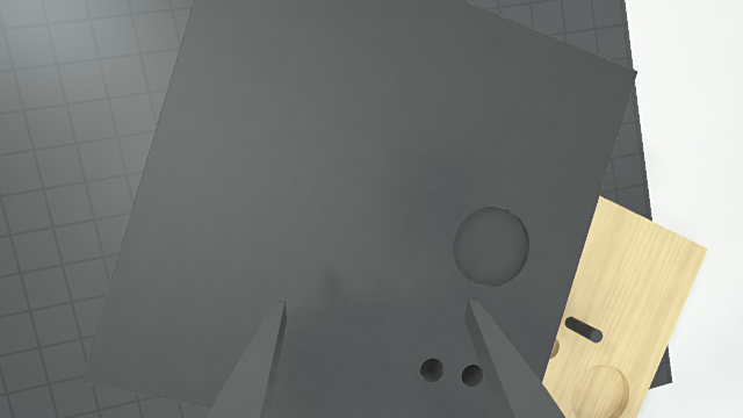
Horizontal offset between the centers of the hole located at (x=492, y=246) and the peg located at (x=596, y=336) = 10.8 cm
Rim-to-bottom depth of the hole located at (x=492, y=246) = 0.4 cm
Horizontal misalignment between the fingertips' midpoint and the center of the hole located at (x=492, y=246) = 7.0 cm
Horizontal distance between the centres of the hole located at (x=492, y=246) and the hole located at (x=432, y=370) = 6.9 cm
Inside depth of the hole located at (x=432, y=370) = 1.5 cm
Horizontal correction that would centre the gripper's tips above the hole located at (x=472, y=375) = 8.3 cm
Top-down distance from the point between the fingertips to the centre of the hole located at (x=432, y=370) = 6.5 cm
